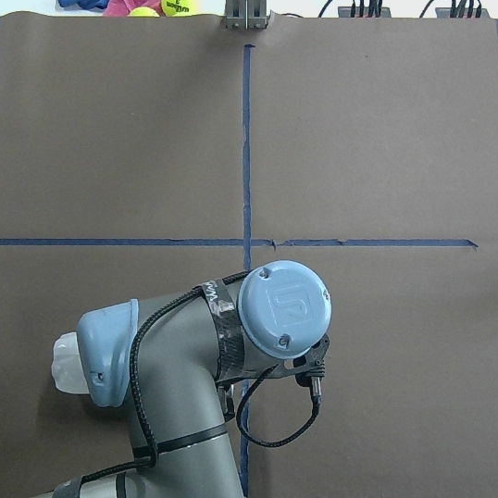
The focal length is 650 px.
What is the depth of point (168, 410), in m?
0.48
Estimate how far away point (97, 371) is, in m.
0.47
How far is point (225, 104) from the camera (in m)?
0.98
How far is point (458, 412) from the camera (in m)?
0.82
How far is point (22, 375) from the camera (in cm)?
82.8
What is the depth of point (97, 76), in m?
0.99
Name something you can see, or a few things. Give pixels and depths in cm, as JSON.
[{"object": "aluminium frame post", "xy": [245, 7], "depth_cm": 99.0}, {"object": "pink cloth", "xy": [123, 0], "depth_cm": 115.9}, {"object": "black cable plug", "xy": [468, 6], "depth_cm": 112.6}, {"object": "yellow tennis ball on cloth", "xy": [175, 1], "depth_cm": 112.1}]
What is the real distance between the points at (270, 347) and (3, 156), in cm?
63.7
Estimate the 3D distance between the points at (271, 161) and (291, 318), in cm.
50.3
